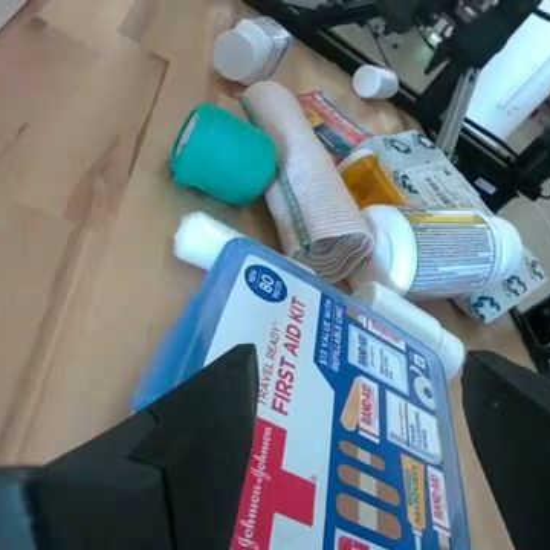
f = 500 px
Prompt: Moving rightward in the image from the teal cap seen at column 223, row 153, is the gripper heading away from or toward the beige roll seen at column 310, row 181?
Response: toward

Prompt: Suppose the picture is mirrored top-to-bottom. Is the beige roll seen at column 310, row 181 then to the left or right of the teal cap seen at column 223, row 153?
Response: right

